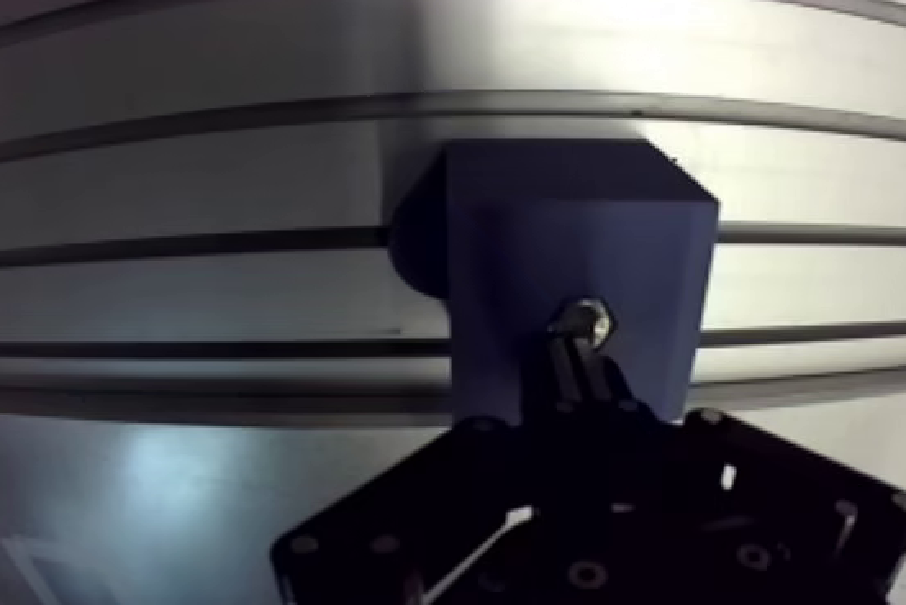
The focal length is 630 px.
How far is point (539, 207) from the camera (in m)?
0.159
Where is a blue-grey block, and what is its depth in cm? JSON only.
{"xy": [584, 220], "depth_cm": 16.1}
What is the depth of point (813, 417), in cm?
26.8
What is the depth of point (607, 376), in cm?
15.8
